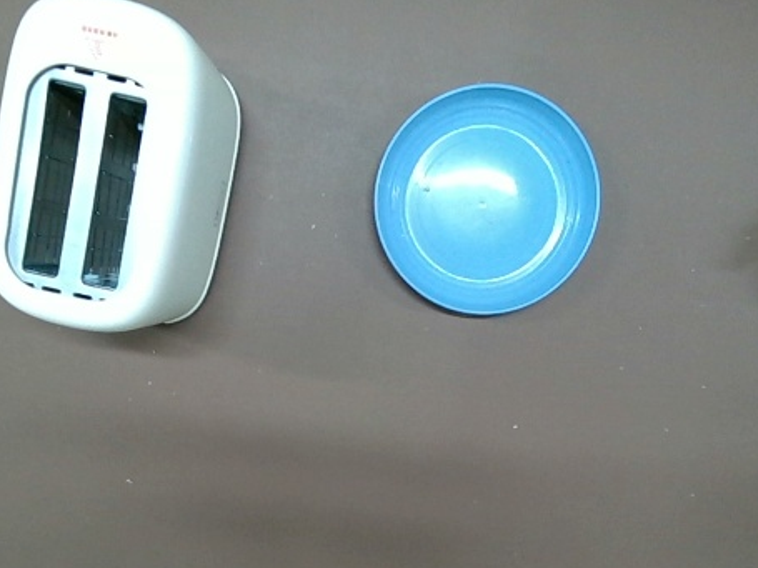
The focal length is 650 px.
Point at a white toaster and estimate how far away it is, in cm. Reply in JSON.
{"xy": [100, 204], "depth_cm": 45.2}
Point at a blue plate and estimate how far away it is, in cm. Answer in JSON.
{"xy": [485, 200], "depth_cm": 58.1}
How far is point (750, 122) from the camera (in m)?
0.576
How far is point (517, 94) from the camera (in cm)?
55.1
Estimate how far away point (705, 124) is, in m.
0.576
